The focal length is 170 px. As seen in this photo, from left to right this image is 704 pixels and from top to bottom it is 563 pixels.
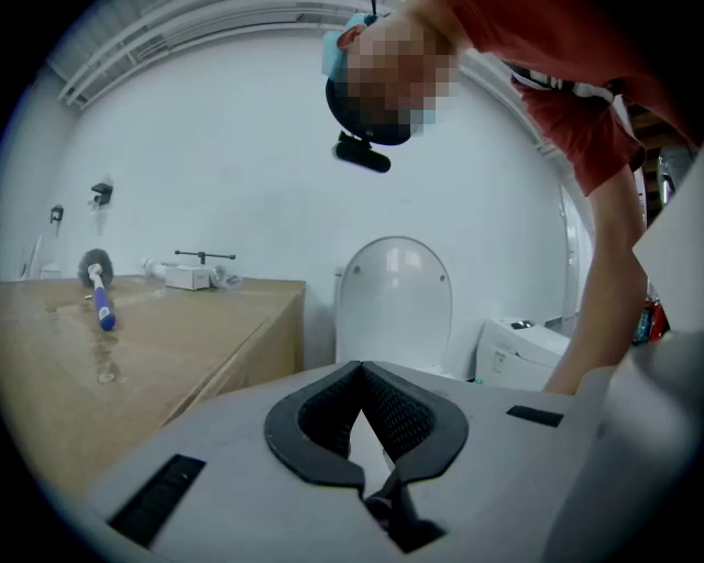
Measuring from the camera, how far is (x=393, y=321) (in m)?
0.450

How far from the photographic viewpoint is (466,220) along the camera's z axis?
2.520ft

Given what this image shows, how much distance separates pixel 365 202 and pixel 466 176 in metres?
0.685

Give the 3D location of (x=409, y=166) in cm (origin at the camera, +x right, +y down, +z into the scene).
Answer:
(25.8, -54.5, 67.8)

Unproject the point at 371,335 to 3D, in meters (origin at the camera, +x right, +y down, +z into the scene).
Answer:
(0.042, 0.148, 0.429)

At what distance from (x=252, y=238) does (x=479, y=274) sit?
1109 millimetres

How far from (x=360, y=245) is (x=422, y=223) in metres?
0.320

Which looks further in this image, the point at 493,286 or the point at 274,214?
the point at 493,286

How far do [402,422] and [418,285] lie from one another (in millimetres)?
437

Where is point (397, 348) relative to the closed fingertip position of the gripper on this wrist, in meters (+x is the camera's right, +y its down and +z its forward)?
(0.113, 0.141, 0.340)

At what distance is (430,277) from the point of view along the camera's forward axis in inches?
18.59

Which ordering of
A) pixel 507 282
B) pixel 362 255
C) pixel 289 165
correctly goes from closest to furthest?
pixel 362 255 → pixel 289 165 → pixel 507 282

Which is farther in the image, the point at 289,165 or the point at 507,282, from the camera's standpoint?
the point at 507,282

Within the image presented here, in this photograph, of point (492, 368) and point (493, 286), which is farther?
point (493, 286)

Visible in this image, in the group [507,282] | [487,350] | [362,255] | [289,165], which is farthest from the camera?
[507,282]

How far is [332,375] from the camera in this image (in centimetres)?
8.6

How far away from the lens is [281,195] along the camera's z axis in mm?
562

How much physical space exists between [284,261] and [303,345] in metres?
0.321

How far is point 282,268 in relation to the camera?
1.903 ft

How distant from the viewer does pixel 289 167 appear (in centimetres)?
56.1

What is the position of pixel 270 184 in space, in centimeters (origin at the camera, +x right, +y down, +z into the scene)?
(-33.1, -37.5, 54.9)

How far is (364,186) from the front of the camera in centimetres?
63.4

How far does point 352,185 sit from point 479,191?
785 mm

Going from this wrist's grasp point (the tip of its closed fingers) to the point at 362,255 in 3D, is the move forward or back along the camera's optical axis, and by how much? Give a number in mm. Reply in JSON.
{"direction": "forward", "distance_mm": 310}

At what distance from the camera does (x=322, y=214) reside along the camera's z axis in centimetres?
60.3

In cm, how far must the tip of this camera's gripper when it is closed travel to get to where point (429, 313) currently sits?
42.1

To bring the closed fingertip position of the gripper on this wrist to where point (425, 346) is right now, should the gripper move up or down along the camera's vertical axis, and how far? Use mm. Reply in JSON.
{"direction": "down", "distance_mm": 148}
